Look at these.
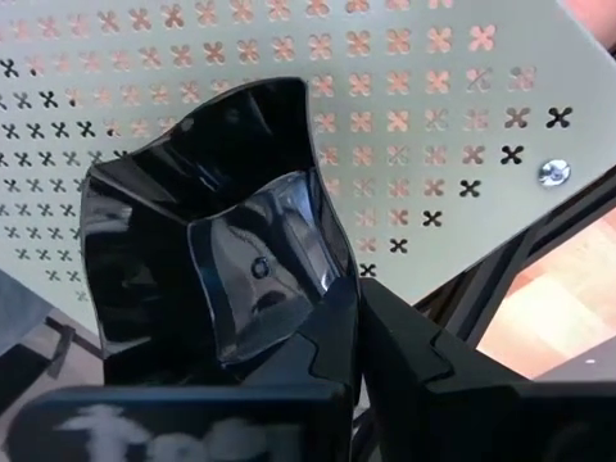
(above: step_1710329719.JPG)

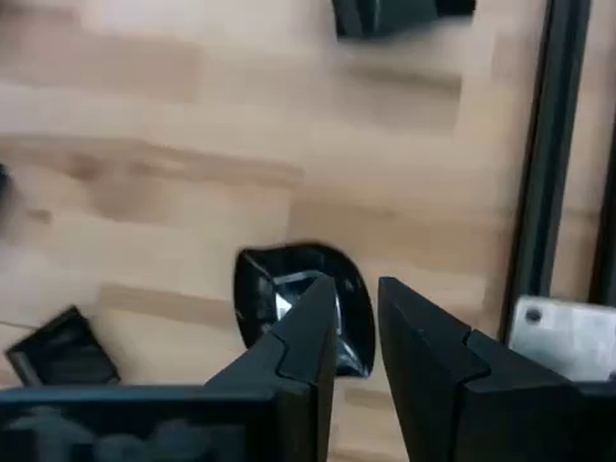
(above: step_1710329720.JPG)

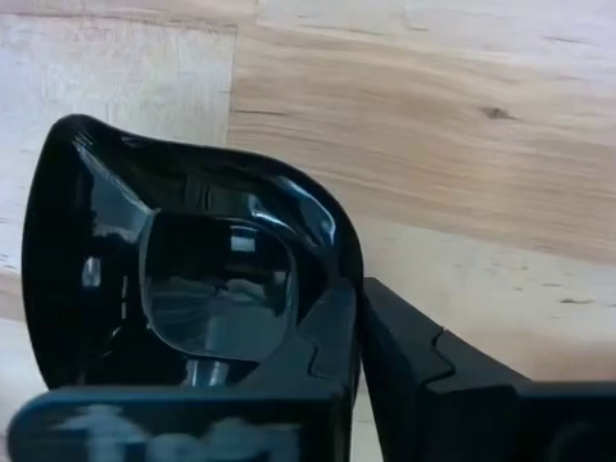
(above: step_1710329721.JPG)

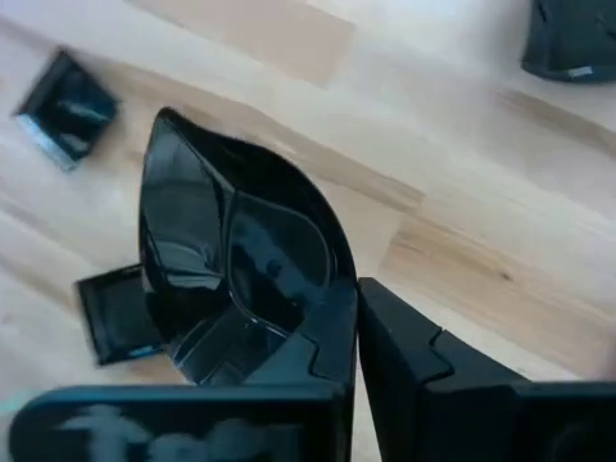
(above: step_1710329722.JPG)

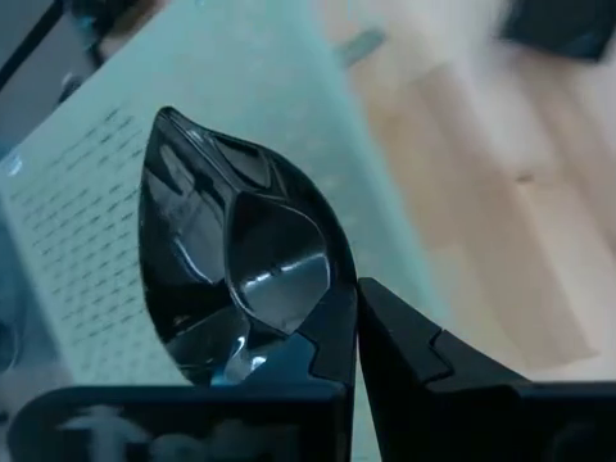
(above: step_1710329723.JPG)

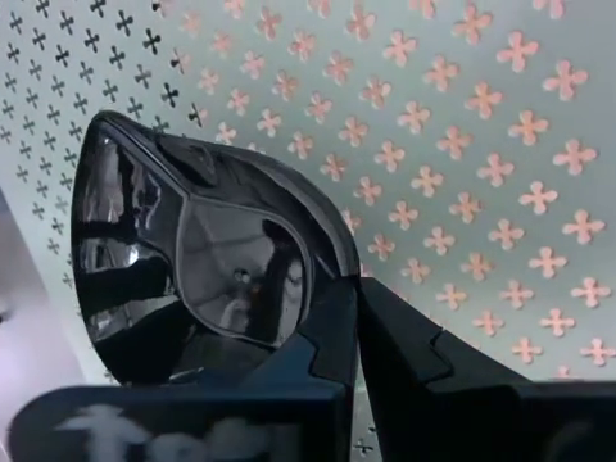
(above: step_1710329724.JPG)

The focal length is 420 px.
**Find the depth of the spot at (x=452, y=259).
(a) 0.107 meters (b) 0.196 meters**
a

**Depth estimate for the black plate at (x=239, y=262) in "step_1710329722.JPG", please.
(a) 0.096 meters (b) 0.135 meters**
b

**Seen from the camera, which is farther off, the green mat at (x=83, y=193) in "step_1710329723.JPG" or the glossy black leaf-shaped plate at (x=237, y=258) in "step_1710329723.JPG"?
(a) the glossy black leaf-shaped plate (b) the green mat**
b

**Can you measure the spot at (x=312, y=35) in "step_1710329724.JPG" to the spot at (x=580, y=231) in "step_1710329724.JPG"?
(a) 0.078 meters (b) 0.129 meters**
a

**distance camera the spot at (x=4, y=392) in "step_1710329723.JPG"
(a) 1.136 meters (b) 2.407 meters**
b

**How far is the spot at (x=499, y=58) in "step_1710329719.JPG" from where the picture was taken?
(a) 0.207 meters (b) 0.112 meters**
b

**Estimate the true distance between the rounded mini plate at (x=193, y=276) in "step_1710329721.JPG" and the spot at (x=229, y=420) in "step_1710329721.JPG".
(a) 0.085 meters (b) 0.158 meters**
a

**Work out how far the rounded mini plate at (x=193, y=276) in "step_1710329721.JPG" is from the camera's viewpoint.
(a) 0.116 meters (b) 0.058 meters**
a

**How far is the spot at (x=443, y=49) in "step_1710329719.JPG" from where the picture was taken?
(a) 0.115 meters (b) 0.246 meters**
a

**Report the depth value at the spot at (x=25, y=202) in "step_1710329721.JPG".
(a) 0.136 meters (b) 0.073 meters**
a

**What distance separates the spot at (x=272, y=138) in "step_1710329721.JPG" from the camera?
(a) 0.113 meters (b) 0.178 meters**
a

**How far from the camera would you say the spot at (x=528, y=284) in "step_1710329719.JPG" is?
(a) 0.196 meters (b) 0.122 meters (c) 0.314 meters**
c

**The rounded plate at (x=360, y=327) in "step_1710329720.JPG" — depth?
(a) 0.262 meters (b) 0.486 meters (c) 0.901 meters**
a

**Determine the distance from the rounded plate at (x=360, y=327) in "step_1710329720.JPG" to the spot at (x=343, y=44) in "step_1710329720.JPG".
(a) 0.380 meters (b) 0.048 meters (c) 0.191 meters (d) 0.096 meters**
c

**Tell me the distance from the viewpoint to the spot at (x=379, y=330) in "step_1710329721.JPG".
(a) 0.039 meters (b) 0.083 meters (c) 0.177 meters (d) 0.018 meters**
b

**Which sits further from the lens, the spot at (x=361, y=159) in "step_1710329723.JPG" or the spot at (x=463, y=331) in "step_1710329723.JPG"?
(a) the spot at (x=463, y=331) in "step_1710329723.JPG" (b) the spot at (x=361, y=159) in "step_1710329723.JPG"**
a

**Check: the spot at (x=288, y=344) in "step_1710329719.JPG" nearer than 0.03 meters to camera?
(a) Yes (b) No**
b

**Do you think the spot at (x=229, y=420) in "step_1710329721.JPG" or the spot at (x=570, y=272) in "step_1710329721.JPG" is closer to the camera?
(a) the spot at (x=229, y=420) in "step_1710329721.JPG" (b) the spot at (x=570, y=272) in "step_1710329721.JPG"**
a

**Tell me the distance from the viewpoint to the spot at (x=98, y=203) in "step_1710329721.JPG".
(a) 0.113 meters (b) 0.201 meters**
a

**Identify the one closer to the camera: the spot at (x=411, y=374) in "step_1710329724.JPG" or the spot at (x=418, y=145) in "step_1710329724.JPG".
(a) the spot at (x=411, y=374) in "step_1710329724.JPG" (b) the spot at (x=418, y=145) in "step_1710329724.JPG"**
a

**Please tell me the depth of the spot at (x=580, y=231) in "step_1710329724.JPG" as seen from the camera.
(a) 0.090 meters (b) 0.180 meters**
a

